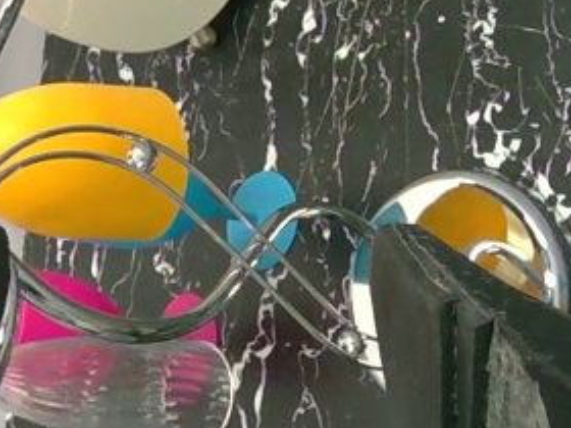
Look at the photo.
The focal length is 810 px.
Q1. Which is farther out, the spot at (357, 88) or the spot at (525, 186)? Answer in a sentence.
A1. Seen from the camera, of the spot at (357, 88) and the spot at (525, 186) the further one is the spot at (357, 88).

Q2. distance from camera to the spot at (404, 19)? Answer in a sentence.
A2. The spot at (404, 19) sits 53.4 centimeters from the camera.

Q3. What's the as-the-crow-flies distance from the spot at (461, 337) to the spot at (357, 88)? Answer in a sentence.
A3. The distance separating the spot at (461, 337) and the spot at (357, 88) is roughly 46.7 centimeters.

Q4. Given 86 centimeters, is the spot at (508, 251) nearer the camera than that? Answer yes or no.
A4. Yes

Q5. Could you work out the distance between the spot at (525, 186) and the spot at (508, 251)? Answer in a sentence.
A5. The real-world distance between the spot at (525, 186) and the spot at (508, 251) is approximately 4.2 centimeters.

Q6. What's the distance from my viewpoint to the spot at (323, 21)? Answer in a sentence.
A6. Measured from the camera, the spot at (323, 21) is 58.9 centimeters away.

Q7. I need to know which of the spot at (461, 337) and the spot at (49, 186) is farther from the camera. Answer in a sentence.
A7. Given the spot at (461, 337) and the spot at (49, 186), the farther one from the lens is the spot at (49, 186).

